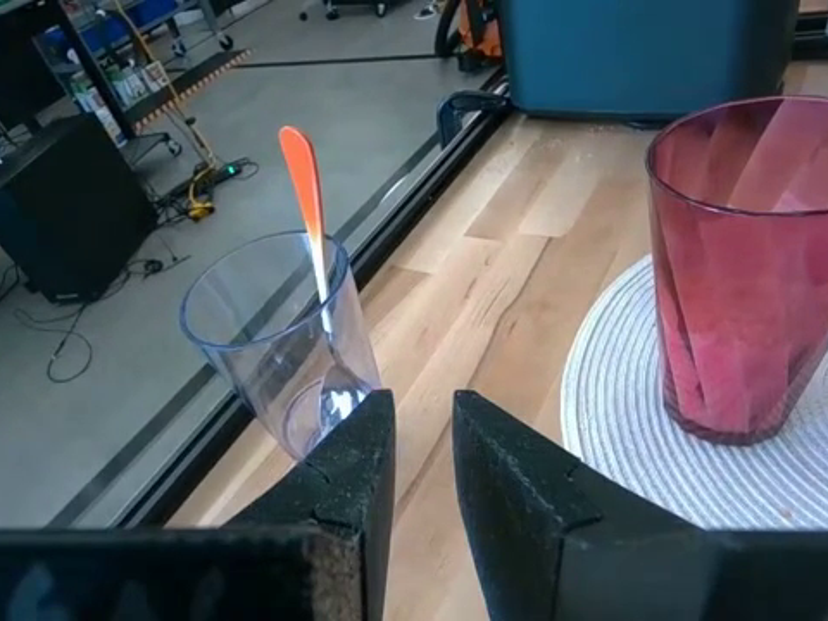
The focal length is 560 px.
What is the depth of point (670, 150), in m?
0.243
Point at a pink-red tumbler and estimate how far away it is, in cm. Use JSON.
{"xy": [773, 259], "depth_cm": 19.9}
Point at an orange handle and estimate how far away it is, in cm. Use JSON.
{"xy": [304, 181], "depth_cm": 26.9}
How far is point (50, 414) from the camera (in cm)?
185.8
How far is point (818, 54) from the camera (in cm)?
55.3
